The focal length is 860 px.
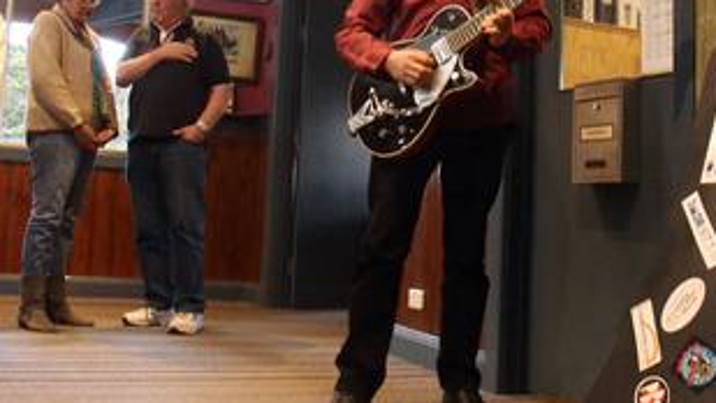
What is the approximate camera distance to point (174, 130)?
3391mm

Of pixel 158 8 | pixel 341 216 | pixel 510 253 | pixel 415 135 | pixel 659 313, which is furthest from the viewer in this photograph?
pixel 341 216

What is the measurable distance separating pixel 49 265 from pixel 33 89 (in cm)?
72

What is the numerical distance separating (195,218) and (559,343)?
1.63 metres

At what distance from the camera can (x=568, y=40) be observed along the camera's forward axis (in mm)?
2447

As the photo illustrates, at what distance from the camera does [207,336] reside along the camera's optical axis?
354 centimetres

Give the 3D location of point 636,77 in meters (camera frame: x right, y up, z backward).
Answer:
(0.71, 0.32, -2.13)

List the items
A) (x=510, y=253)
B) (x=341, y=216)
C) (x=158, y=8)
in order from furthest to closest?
1. (x=341, y=216)
2. (x=158, y=8)
3. (x=510, y=253)

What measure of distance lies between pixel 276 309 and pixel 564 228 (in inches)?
115

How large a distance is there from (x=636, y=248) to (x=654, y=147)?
260 mm

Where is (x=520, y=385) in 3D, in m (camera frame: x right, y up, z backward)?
(0.47, -0.53, -2.50)

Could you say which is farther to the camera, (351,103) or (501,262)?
(501,262)

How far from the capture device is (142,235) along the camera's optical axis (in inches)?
139

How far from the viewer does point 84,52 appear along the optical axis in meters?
3.39

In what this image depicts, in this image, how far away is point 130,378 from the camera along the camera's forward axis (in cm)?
251

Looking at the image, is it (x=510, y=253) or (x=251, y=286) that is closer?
(x=510, y=253)

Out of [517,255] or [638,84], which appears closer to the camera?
[638,84]

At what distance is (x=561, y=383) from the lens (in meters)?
2.36

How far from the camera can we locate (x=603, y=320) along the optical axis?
7.22 feet

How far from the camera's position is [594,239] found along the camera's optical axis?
2.25 meters

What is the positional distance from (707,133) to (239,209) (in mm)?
4260

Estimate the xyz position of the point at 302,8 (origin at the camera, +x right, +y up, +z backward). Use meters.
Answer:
(-0.33, 1.18, -5.16)

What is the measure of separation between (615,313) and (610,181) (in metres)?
0.34
